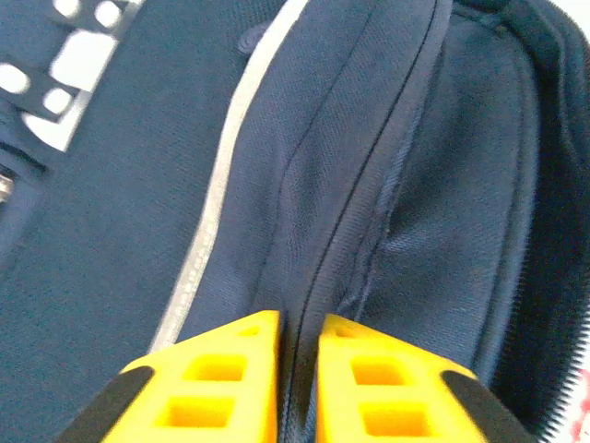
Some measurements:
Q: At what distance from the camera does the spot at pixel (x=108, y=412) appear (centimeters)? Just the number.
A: 5.3
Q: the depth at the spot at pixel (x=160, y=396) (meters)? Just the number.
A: 0.057
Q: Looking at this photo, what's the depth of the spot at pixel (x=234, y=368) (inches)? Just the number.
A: 2.8
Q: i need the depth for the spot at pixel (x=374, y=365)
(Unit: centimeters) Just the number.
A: 7.1
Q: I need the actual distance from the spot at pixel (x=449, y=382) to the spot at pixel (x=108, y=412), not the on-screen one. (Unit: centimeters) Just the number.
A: 5.4
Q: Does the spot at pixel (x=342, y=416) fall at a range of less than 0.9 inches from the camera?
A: No
